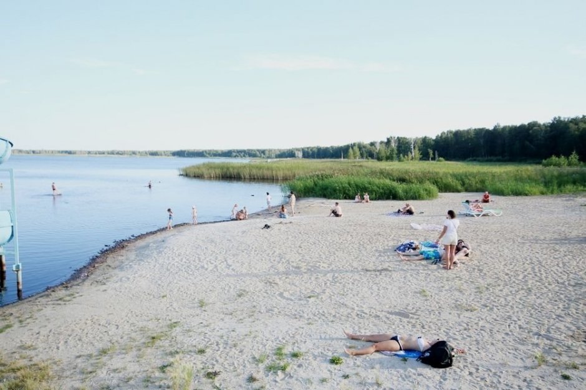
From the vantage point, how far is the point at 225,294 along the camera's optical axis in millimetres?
10602

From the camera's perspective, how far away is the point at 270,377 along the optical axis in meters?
6.41

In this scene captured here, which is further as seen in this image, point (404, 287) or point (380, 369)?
point (404, 287)

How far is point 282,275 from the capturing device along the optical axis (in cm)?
1201

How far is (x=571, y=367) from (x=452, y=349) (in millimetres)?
1652

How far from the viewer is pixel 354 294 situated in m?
10.2

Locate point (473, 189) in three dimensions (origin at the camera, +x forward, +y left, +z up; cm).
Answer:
(3547, -1487, 44)

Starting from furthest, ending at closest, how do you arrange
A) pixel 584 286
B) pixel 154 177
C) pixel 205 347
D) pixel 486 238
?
1. pixel 154 177
2. pixel 486 238
3. pixel 584 286
4. pixel 205 347

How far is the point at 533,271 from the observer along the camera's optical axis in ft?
37.8

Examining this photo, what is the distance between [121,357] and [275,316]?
308 centimetres

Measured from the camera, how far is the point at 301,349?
728 centimetres

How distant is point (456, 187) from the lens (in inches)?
1419

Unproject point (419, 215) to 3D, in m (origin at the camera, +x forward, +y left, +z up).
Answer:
(22.72, -6.66, -1.07)

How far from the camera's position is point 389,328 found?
26.5 feet

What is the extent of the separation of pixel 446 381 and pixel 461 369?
0.47 metres

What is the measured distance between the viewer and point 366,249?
1468 cm

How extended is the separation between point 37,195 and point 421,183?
37057 mm

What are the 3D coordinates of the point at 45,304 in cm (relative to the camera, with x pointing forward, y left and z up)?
(1084, 622, -275)

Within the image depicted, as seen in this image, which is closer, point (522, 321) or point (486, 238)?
point (522, 321)

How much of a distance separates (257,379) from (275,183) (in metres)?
53.5

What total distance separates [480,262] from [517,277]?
1604 millimetres

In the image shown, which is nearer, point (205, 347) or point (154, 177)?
point (205, 347)

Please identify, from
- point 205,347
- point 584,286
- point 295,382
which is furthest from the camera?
point 584,286
